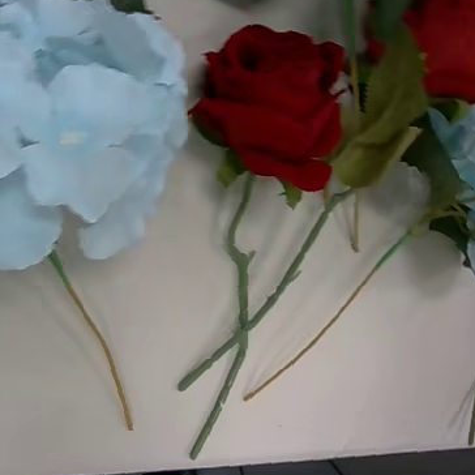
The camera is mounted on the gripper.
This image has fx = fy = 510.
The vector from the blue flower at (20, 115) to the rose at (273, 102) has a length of 13 centimetres.
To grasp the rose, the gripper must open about 8 centimetres.
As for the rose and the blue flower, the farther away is the rose.
